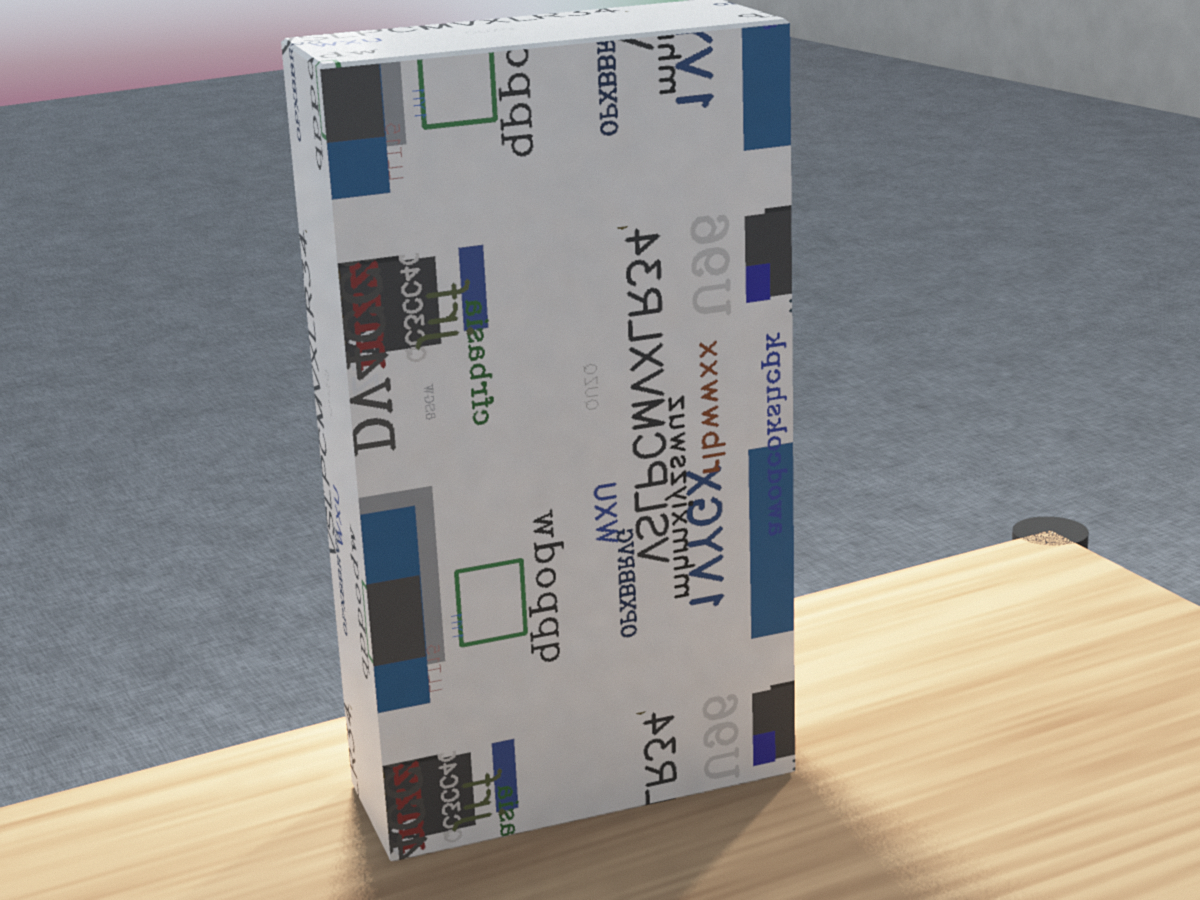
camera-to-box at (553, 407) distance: 39.3 centimetres.
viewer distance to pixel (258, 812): 43.5 centimetres.
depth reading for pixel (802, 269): 297.6 centimetres.
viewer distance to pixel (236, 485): 223.4 centimetres.
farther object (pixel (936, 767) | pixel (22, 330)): Pixel (22, 330).
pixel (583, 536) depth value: 40.4 centimetres.
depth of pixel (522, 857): 41.4 centimetres.
